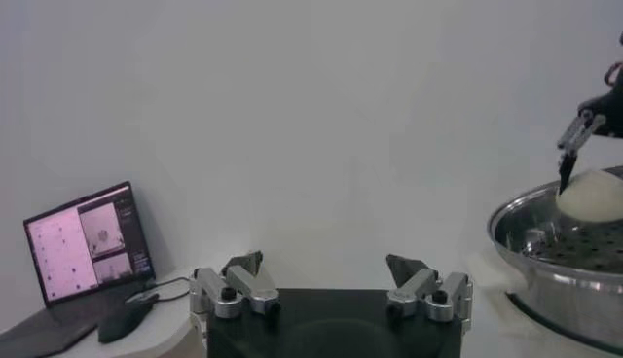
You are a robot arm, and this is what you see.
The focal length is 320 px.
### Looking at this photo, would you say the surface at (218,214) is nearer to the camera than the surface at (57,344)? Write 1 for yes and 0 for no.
0

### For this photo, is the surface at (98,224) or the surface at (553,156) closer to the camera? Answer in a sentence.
Out of the surface at (98,224) and the surface at (553,156), closest to the camera is the surface at (553,156).

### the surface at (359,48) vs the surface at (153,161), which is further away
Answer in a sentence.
Ranking the surface at (359,48) and the surface at (153,161) by depth, the farther comes out as the surface at (153,161).

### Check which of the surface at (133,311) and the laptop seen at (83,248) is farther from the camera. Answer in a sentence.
Of the surface at (133,311) and the laptop seen at (83,248), the more remote from the camera is the laptop seen at (83,248).

